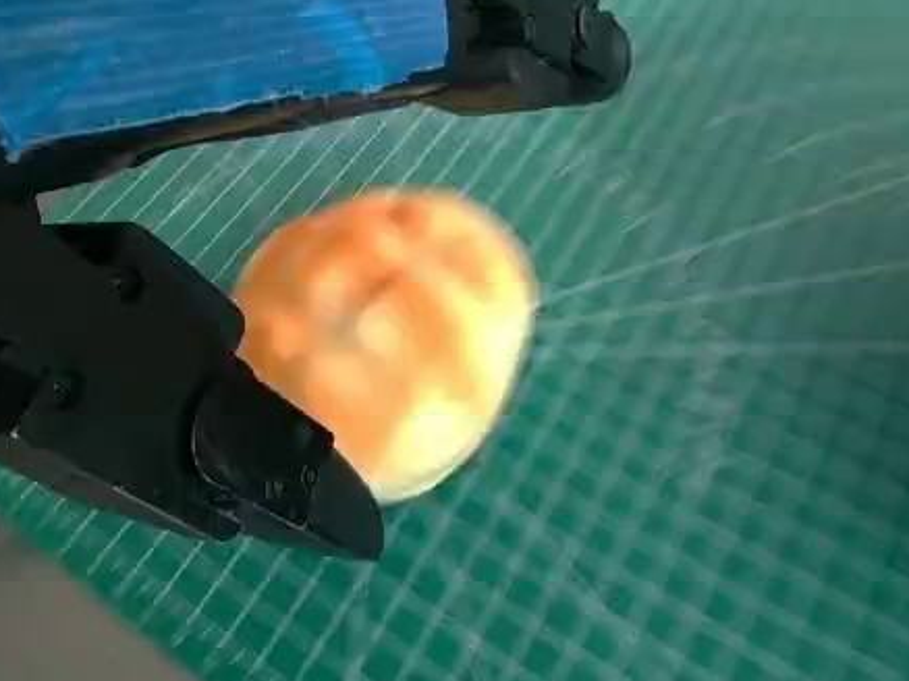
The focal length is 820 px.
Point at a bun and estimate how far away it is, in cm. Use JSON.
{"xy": [387, 333], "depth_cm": 17.5}
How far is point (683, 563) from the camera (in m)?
0.182
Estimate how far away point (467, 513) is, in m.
0.193
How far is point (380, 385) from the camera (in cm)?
17.2
